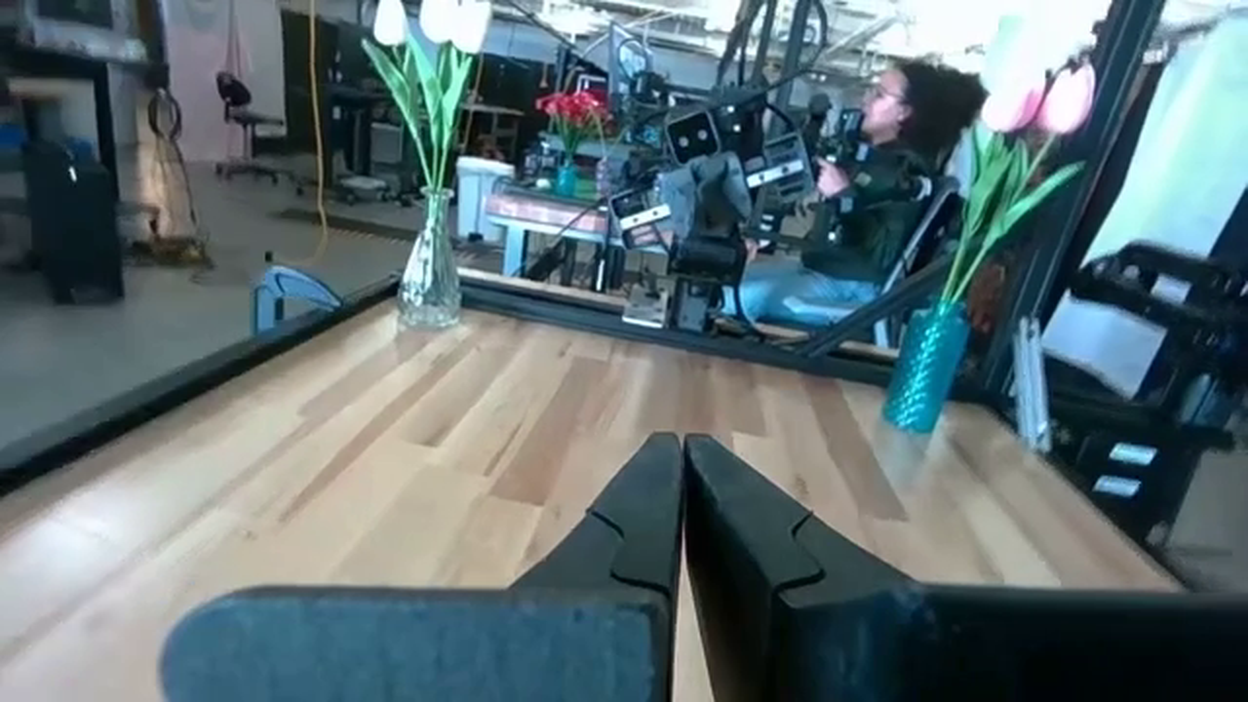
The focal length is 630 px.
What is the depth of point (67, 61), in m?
3.093
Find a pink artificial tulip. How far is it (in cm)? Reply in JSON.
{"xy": [1067, 100], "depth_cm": 49.4}
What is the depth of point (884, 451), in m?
0.586
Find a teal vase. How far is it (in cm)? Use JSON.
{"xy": [566, 176], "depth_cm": 213.6}
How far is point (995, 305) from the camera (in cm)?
72.1
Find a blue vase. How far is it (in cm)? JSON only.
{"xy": [938, 330], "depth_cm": 61.1}
